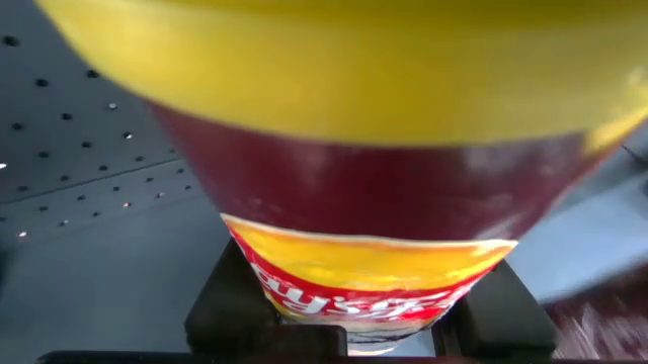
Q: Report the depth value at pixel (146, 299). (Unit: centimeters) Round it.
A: ~25cm
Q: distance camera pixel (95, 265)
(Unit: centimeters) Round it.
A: ~26cm
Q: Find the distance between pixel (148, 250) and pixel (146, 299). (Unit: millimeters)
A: ~41mm
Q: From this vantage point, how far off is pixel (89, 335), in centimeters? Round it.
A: ~23cm
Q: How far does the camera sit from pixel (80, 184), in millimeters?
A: ~239mm
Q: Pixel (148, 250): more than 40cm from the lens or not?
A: No
